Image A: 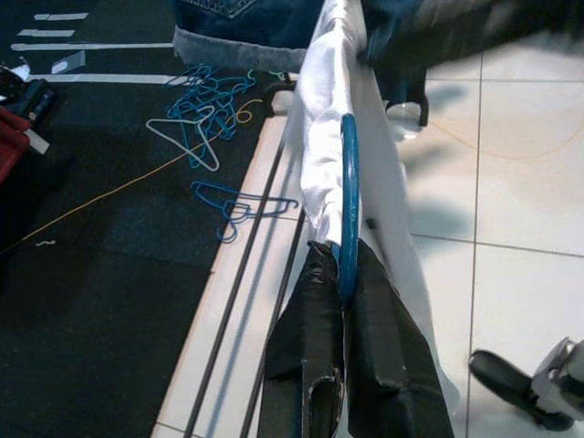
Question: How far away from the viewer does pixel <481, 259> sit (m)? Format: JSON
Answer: {"value_m": 0.892}

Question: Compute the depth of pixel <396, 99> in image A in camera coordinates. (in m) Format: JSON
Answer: {"value_m": 0.992}

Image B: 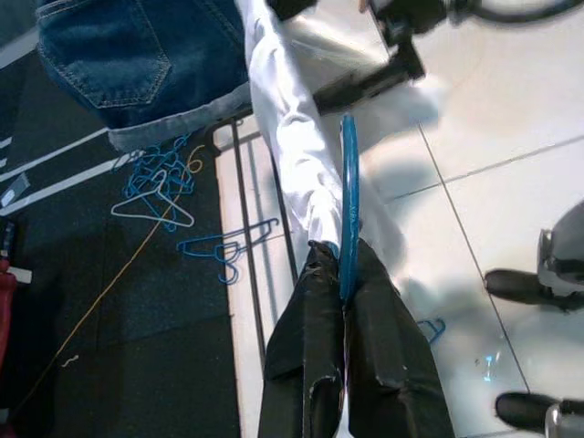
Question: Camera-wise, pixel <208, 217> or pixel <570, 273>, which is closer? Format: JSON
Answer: {"value": "pixel <570, 273>"}

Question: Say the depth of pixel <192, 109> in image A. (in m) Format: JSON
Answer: {"value_m": 1.264}

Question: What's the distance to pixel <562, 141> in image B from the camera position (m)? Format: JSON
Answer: {"value_m": 0.918}

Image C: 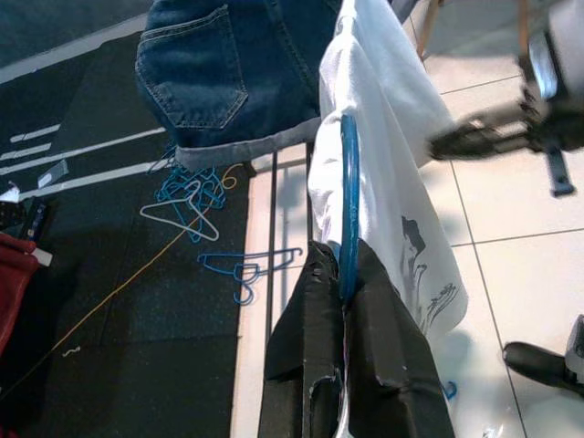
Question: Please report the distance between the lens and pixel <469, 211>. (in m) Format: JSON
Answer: {"value_m": 1.022}

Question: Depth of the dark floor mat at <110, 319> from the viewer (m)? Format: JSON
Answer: {"value_m": 1.140}

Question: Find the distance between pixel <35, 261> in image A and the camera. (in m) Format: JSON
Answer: {"value_m": 1.079}

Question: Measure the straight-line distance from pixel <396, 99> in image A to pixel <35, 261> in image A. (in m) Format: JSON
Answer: {"value_m": 1.140}

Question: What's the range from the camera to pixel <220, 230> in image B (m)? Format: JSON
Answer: {"value_m": 1.133}

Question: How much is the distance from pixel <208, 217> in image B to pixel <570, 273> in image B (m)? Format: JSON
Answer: {"value_m": 0.939}

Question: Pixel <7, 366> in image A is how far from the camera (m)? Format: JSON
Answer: {"value_m": 0.932}

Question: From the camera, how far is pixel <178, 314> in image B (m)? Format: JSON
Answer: {"value_m": 1.063}

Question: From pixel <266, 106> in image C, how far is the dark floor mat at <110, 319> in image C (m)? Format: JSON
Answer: {"value_m": 0.966}

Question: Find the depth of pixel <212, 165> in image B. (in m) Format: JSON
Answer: {"value_m": 1.244}

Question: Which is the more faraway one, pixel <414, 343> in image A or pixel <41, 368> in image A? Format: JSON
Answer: {"value": "pixel <41, 368> in image A"}

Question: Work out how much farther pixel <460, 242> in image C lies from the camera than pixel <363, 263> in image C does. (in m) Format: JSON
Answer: {"value_m": 0.904}

